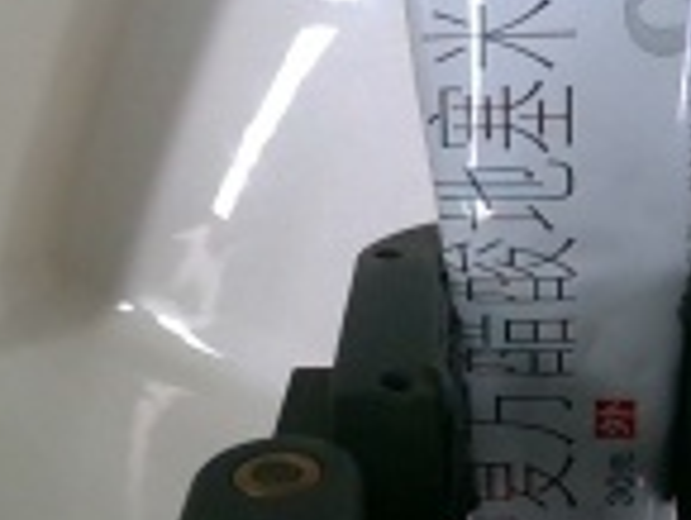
How far are the tube at x=555, y=207 and point x=226, y=102 from each other, in cm? Round it. Format: JSON
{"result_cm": 14}

How far are point x=474, y=446 and point x=183, y=59 from each other, in cm? Round it. Format: JSON
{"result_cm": 15}

How far are point x=307, y=331 and point x=660, y=250 from each other, in cm? Round it. Format: JSON
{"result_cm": 15}

How far are point x=598, y=73 and point x=469, y=45 from each other, in cm? Round it. Format: JSON
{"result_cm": 1}

In this picture, how far from the camera is point x=469, y=45, in cm? Round it. Format: JSON
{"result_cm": 9}

